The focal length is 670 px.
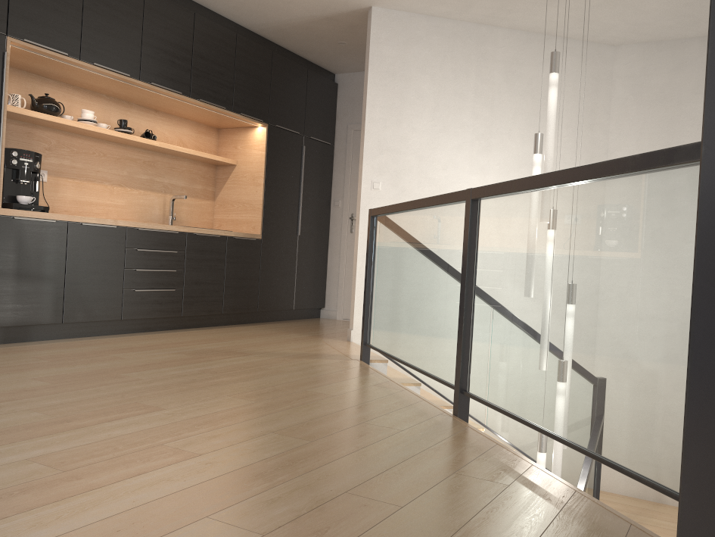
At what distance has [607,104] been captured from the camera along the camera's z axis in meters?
5.97

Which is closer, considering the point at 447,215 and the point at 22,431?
the point at 22,431

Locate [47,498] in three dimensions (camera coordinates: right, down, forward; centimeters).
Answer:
(-80, 59, 172)

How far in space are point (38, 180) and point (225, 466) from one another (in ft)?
10.4

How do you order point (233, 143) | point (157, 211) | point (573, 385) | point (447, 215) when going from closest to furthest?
point (573, 385)
point (447, 215)
point (157, 211)
point (233, 143)

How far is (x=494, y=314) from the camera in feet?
8.88

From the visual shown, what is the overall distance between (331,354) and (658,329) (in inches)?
119

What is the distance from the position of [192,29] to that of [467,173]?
2539mm

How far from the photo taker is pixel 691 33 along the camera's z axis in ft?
18.3

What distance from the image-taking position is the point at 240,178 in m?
6.48

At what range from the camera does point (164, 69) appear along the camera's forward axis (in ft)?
17.0

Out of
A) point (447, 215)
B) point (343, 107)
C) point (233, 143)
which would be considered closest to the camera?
point (447, 215)

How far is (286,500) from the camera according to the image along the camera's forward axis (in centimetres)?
181

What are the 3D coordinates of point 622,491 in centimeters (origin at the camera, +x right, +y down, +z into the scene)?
(231, 195, 588)

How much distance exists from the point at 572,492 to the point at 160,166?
490cm

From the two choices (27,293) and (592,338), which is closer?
(592,338)

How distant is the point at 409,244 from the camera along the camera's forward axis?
3.72m

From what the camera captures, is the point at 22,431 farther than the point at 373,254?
No

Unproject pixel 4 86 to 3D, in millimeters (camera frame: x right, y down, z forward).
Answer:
(-2147, -1103, 4060)

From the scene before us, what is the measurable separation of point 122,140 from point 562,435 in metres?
4.40

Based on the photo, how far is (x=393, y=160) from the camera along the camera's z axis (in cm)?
546

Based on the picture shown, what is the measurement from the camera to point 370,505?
1813 mm

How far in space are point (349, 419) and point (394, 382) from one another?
933 mm
